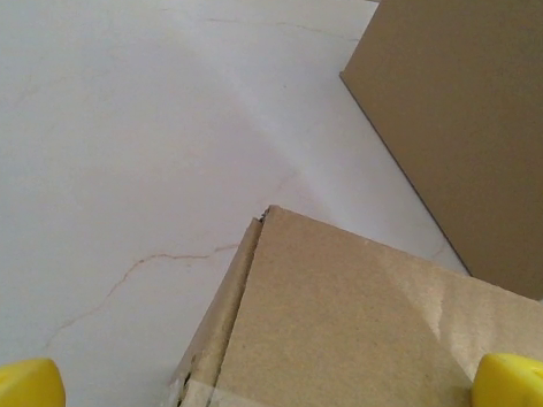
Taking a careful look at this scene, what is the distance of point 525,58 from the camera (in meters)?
0.250

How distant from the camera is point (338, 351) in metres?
0.096

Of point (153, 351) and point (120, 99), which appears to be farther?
point (120, 99)

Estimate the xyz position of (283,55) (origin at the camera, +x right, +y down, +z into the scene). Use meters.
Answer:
(0.010, -0.124, 0.383)

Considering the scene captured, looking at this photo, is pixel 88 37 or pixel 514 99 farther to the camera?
pixel 88 37

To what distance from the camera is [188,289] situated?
249 mm

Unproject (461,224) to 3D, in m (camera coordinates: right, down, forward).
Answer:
(0.131, 0.015, 0.313)

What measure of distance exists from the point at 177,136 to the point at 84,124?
59 mm

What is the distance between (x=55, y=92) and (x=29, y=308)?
14.7cm

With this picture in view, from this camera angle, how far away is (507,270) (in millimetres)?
290

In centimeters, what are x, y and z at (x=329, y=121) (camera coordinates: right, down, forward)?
(4.5, -6.4, 35.6)

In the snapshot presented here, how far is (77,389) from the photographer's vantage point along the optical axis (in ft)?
0.679

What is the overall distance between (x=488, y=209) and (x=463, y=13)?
0.401 feet

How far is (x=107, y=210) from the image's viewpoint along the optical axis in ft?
0.850

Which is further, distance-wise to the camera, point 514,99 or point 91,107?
point 91,107

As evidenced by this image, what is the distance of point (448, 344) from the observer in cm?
10.3

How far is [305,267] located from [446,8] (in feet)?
0.805

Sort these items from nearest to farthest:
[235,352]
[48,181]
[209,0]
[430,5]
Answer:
[235,352] → [48,181] → [430,5] → [209,0]

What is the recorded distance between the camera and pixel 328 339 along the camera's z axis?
96 millimetres

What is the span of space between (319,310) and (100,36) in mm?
308

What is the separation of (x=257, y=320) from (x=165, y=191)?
0.643ft

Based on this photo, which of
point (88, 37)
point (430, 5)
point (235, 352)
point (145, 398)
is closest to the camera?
point (235, 352)

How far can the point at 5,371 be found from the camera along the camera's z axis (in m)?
0.083
